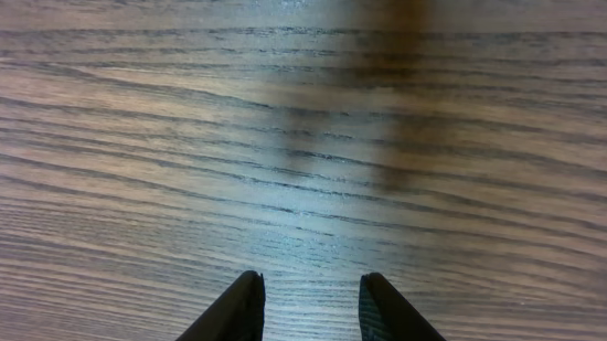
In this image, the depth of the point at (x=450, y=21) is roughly 0.084 m.
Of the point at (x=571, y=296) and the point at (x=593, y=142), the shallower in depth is the point at (x=593, y=142).
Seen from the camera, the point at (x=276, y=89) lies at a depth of 0.099 m.
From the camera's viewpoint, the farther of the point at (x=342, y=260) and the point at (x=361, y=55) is the point at (x=342, y=260).
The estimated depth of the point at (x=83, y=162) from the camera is 0.121 m.
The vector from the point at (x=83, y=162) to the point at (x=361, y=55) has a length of 0.098 m.
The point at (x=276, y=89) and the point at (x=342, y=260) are 0.066 m apart.
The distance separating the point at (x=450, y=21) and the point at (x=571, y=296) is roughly 0.106 m.
